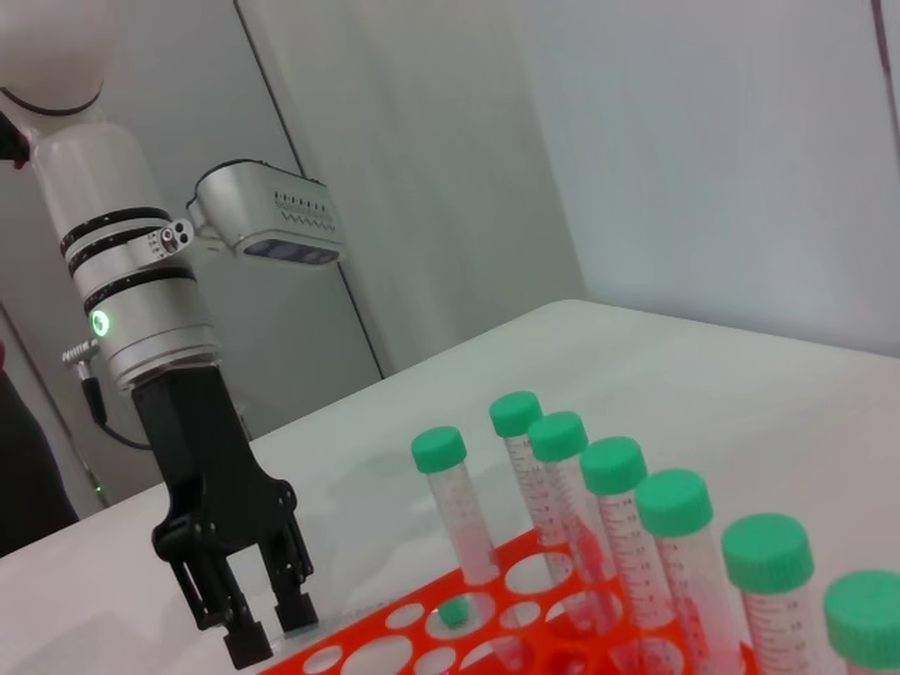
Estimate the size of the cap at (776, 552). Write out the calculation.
Real size: about 2.0 cm
Edges: (726, 562), (809, 546)
Apparent size = sqrt((809 - 726)^2 + (562 - 546)^2) = 85 px
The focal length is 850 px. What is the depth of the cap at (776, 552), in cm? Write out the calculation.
Distance from the camera = focal length * real size / apparent size = 850 * 2.0 / 85 = 20.0 cm
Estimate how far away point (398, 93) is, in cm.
137.8
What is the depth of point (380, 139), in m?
1.507
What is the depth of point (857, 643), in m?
0.179
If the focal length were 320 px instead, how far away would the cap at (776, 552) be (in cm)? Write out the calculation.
Distance from the camera = focal length * real size / apparent size = 320 * 2.0 / 85 = 7.5 cm
